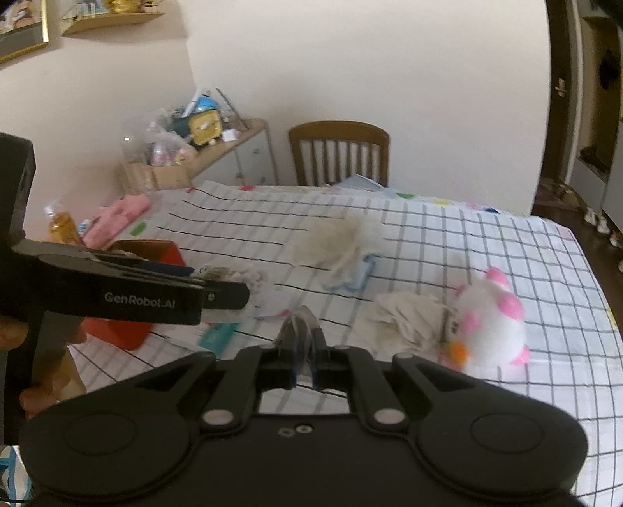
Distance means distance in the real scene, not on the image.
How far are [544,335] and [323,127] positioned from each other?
1078mm

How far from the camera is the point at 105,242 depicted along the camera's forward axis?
2.039 ft

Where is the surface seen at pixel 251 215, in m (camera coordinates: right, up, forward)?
(-0.111, 0.106, 0.594)

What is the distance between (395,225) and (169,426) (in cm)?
50.3

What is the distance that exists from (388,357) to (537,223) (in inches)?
17.83

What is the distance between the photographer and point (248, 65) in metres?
1.057

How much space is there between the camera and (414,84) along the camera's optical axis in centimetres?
93.2

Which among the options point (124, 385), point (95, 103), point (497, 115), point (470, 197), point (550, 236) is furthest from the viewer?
point (470, 197)

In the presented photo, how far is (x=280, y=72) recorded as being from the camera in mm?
1053

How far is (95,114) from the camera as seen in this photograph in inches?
27.94

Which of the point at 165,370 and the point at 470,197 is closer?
the point at 165,370

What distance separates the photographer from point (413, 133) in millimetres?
1070

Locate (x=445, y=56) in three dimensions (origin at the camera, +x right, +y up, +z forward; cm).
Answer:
(54.7, 81.5, 80.8)

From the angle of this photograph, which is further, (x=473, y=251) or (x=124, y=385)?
(x=473, y=251)

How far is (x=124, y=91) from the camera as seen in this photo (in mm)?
794

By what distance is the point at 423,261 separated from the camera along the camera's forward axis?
1.381 feet

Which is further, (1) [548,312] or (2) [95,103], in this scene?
(2) [95,103]

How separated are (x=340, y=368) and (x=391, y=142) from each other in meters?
1.233

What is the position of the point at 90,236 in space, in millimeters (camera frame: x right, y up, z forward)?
(-608, 84, 655)

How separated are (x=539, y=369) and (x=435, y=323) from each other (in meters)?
0.155

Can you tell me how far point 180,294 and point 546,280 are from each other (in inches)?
19.40

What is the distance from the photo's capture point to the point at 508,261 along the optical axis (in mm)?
389

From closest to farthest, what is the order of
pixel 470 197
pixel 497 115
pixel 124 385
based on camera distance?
pixel 124 385, pixel 497 115, pixel 470 197
